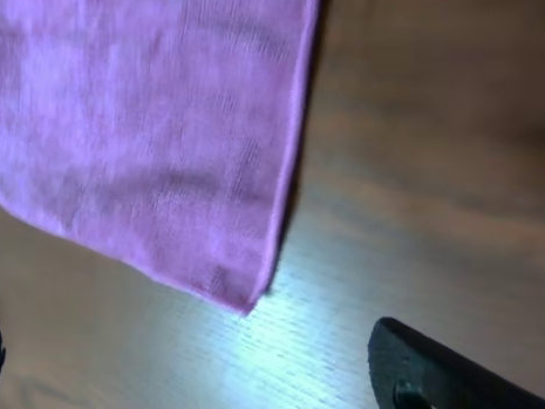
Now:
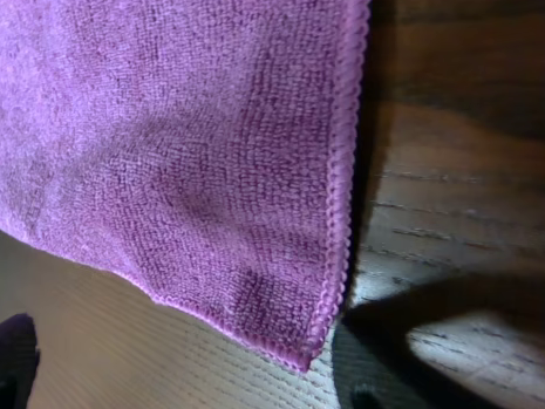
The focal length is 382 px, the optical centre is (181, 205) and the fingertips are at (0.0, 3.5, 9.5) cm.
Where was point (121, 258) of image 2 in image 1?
[135, 252]
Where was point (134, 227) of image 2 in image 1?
[154, 235]
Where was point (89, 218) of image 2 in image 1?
[123, 226]
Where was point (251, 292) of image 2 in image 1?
[220, 277]
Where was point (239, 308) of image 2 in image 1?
[212, 285]
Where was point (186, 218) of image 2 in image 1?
[189, 234]
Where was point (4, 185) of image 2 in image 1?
[35, 190]
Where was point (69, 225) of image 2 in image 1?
[105, 228]
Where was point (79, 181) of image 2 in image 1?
[118, 202]
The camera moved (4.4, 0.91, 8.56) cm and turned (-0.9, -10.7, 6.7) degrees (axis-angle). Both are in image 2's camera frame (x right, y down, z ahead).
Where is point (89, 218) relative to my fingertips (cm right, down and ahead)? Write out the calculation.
Same point in image 1: (123, 226)
Lens distortion: small
Without the rotation = (123, 226) rotated by (0.9, 10.7, -6.7) degrees = (197, 222)
Shift in x = 197 - 89 = 108 px
Pixels from centre = 197 - 181 = 16 px
Depth = (focal length · move right - pixels from centre · move ahead) / shift = (382 · 4.4 - 16 · 8.56) / 108 = (1680.8 - 136.96) / 108 = 1543.84 / 108 = 14.3 cm
Right of the camera = (x - centre x) · depth / focal length = (89 - 181) · 14.3 / 382 = -3.4 cm
Down from the camera = (y - centre y) · depth / focal length = (218 - 205) · 14.3 / 382 = 0.5 cm
Offset = (right, down, depth) - fingertips = (-3.4, 0.5, 14.3) - (0.0, 3.5, 9.5) = (-3.4, -3.0, 4.8) cm
Between the fingers? no
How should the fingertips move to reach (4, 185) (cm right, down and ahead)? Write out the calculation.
Same point in image 1: (35, 190)
Lens distortion: small
Without the rotation = (35, 190) rotated by (0.9, 10.7, -6.7) degrees = (111, 197)
Shift in x = 111 - 4 = 107 px
Pixels from centre = 111 - 181 = -70 px
Depth = (focal length · move right - pixels from centre · move ahead) / shift = (382 · 4.4 - (-70) · 8.56) / 107 = (1680.8 - (-599.2)) / 107 = 2280 / 107 = 21.3 cm
Right of the camera = (x - centre x) · depth / focal length = (4 - 181) · 21.3 / 382 = -9.9 cm
Down from the camera = (y - centre y) · depth / focal length = (185 - 205) · 21.3 / 382 = -1.1 cm
Offset = (right, down, depth) - fingertips = (-9.9, -1.1, 21.3) - (0.0, 3.5, 9.5) = (-9.9, -4.6, 11.8) cm
Between the fingers? no
